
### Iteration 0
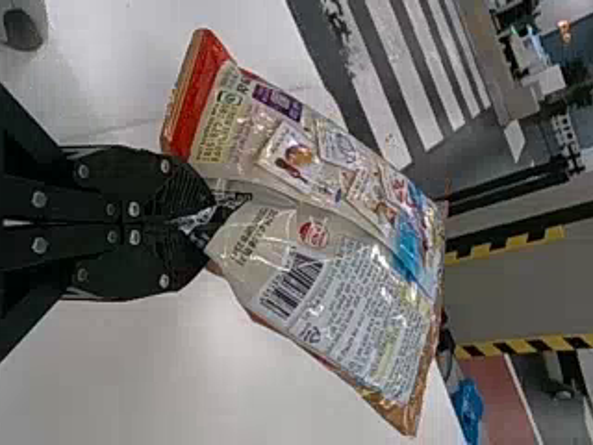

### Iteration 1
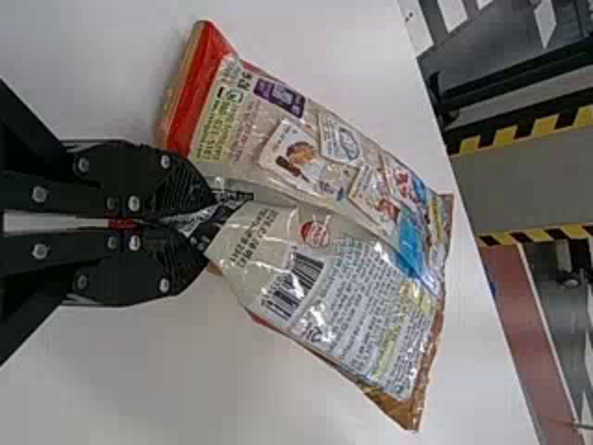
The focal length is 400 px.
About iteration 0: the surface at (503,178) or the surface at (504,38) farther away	surface at (504,38)
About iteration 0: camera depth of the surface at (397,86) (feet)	9.4
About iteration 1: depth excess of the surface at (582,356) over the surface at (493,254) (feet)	5.4
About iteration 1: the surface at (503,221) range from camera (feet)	7.2
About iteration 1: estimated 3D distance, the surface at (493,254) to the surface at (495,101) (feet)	4.1
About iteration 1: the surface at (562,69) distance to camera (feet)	5.5
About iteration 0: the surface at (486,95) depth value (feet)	17.6
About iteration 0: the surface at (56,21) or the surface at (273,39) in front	surface at (56,21)
